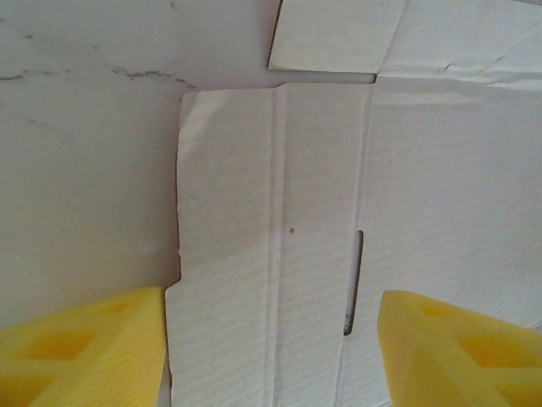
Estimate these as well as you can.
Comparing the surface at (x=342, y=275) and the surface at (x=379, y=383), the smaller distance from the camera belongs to the surface at (x=342, y=275).
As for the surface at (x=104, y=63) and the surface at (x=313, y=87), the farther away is the surface at (x=313, y=87).
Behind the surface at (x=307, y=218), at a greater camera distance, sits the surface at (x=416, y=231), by 0.03 m.
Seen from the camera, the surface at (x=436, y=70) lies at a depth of 0.12 m.
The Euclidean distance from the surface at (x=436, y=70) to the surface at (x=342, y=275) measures 0.07 m.
